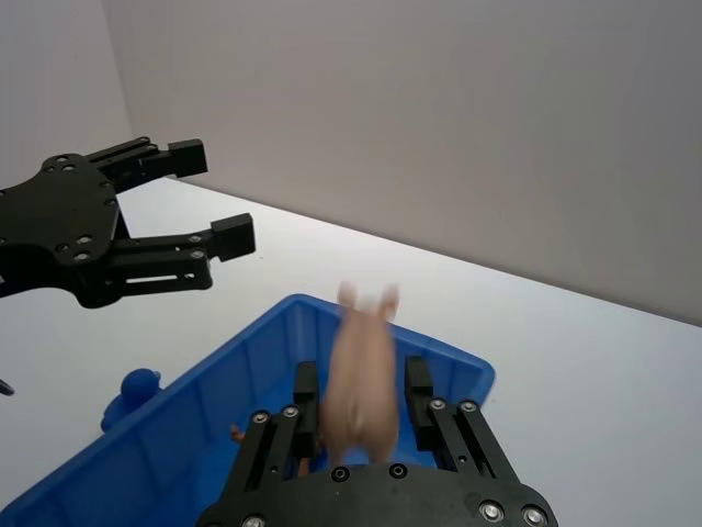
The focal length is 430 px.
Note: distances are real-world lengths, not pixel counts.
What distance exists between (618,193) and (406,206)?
0.805 ft

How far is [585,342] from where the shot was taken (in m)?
0.427

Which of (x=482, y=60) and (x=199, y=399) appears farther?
(x=482, y=60)

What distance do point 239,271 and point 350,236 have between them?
0.534 feet

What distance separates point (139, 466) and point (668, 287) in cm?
51.6

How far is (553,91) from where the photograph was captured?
0.435m

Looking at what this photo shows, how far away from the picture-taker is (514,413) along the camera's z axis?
35.4 cm

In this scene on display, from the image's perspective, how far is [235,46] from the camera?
2.011 ft

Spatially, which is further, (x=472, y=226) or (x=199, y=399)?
(x=472, y=226)

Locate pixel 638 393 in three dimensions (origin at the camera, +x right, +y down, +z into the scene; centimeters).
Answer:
(25.2, 11.2, 37.2)

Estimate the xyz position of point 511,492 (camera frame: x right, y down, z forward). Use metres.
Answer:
(0.039, 0.055, 0.103)

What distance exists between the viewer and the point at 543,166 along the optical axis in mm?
470

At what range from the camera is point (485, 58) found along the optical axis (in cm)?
45.5

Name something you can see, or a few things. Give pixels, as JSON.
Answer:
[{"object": "pig", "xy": [362, 384]}]

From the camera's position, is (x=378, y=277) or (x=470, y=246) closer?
(x=378, y=277)

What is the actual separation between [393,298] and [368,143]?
21.8 centimetres

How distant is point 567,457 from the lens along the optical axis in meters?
0.319

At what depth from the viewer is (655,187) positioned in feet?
1.384
